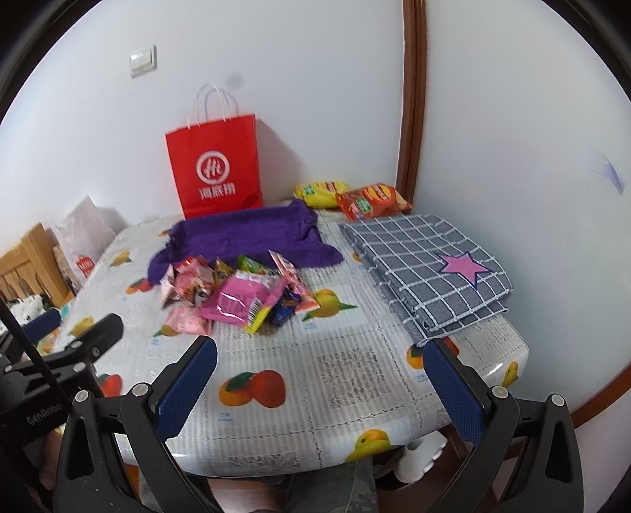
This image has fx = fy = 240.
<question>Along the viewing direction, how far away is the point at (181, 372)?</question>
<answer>around 7.5 centimetres</answer>
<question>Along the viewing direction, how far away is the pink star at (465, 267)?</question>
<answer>around 40.4 centimetres</answer>
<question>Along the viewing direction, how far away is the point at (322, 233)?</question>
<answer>around 56.0 centimetres</answer>
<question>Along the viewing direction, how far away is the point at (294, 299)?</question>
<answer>around 36.6 centimetres</answer>
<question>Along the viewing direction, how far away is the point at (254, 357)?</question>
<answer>around 29.9 centimetres</answer>
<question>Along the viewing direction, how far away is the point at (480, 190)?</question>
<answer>around 47.8 centimetres</answer>
